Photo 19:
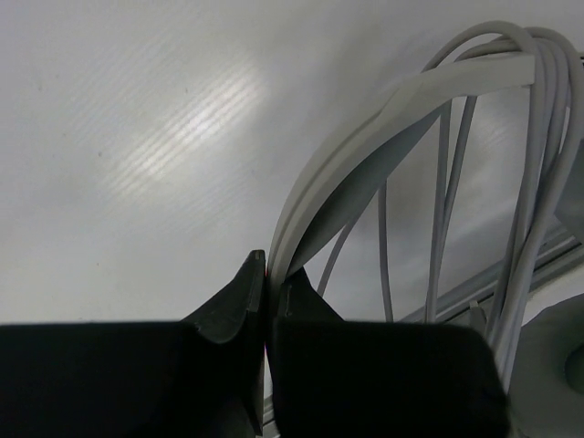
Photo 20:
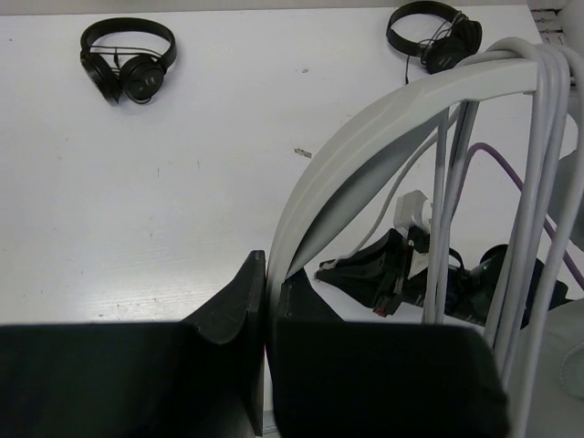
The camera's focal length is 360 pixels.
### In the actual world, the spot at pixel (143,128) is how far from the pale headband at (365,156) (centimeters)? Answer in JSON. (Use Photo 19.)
{"value_cm": 20}

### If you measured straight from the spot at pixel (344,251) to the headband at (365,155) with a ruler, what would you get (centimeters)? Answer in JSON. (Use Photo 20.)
{"value_cm": 47}

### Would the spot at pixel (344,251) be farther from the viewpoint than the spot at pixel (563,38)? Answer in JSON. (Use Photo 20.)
{"value": false}

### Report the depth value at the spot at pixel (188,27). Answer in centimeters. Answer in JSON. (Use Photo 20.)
{"value_cm": 65}

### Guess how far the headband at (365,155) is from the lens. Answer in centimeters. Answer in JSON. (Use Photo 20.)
{"value_cm": 11}

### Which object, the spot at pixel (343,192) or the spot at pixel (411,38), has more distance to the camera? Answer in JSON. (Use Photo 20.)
{"value": "spot at pixel (411,38)"}

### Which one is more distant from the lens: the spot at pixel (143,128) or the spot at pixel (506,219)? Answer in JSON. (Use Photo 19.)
{"value": "spot at pixel (506,219)"}

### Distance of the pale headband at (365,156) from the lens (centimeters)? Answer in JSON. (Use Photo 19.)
{"value_cm": 11}

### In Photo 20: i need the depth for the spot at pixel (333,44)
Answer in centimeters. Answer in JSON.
{"value_cm": 68}

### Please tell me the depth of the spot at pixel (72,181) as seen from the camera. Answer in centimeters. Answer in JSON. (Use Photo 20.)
{"value_cm": 55}

